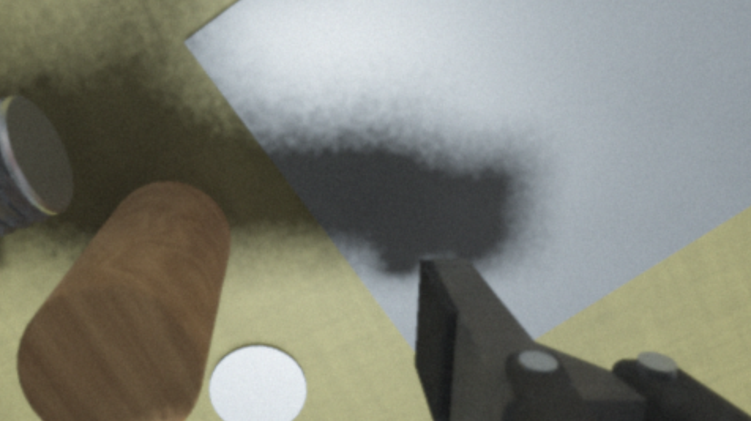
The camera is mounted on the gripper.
Q: What lateral correction lines the TCP up with the coin at (257, 387)?
A: Right: 0.5 inches.
Q: Where does the tile at (519, 62) sit laterally compared with the fingertips?
A: right: 2.8 inches
B: left: 2.8 inches
A: A: right: 2.8 inches
Q: Need the left-right offset of pixel (205, 49) wrt the fingertips.
A: Right: 0.1 inches.
Q: Depth estimate for the tile at (519, 62), please.
A: 5.8 inches
B: 3.0 inches
A: A: 5.8 inches
Q: What's the range from the camera to the cylinder at (130, 322)?
A: 6.3 inches
B: 4.0 inches
A: B: 4.0 inches
